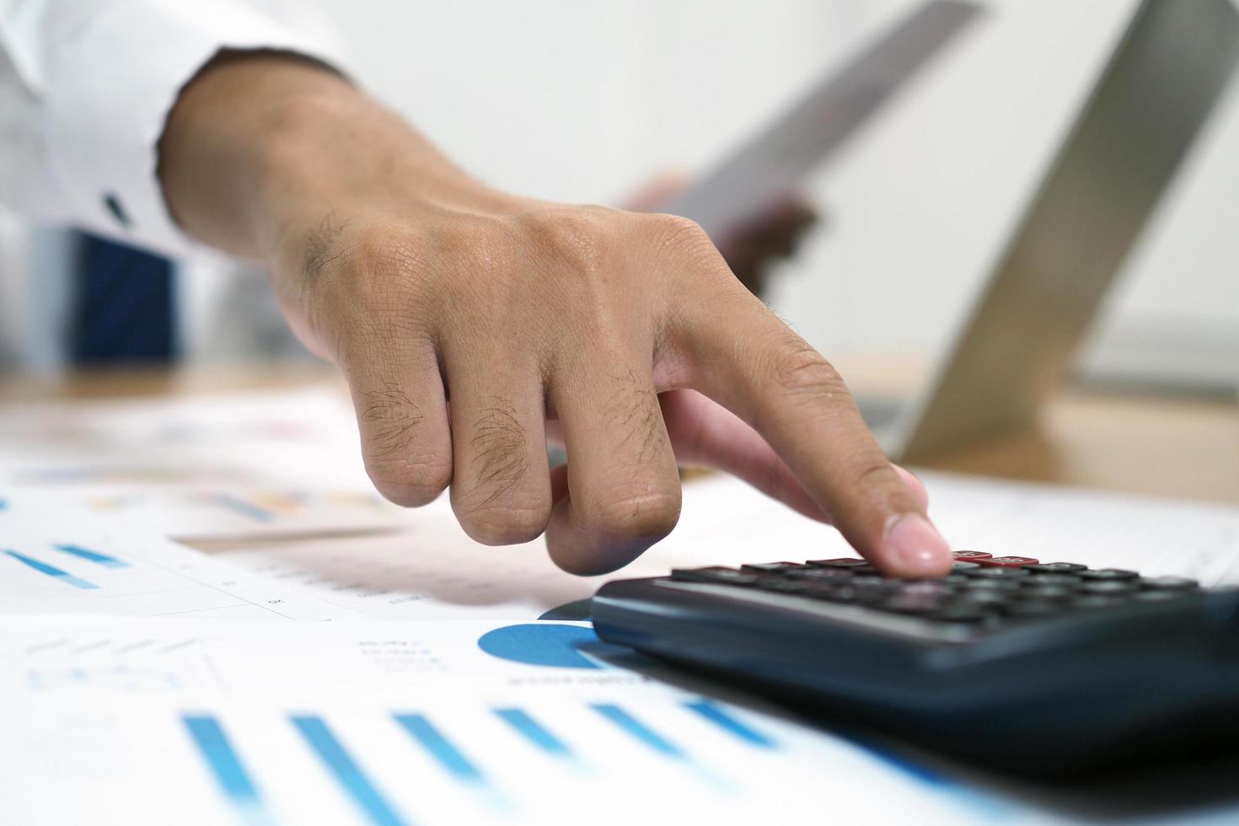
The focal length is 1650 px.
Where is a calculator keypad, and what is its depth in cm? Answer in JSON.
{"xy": [954, 588], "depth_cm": 30.3}
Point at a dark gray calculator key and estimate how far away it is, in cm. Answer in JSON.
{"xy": [714, 576], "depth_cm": 33.0}
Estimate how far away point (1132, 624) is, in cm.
26.2
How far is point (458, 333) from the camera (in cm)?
36.8
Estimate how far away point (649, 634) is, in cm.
31.8
